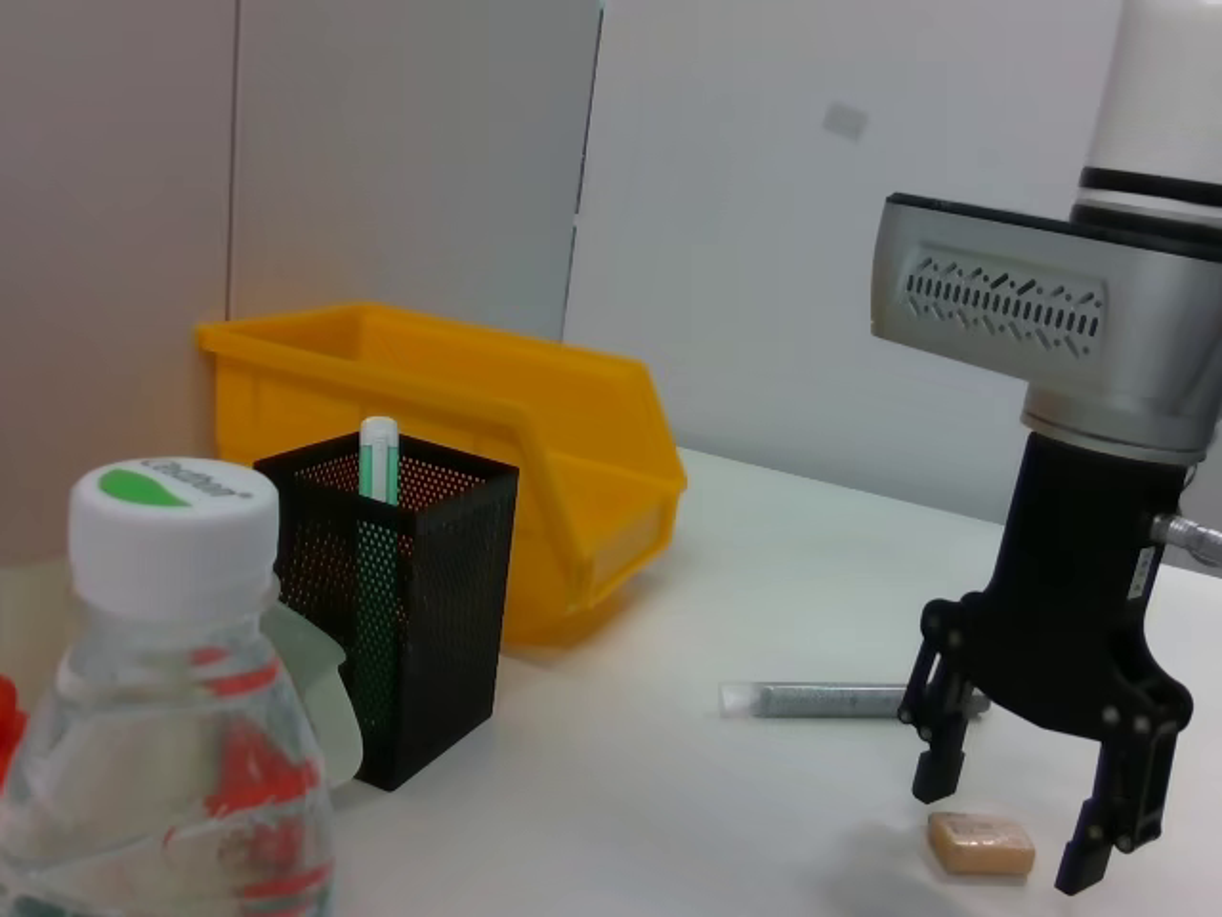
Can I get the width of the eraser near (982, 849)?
0.022 meters
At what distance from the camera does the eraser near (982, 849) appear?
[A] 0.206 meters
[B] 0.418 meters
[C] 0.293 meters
B
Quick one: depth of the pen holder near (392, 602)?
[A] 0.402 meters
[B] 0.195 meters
A
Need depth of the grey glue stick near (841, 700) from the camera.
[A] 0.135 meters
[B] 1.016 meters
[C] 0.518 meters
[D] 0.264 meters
C
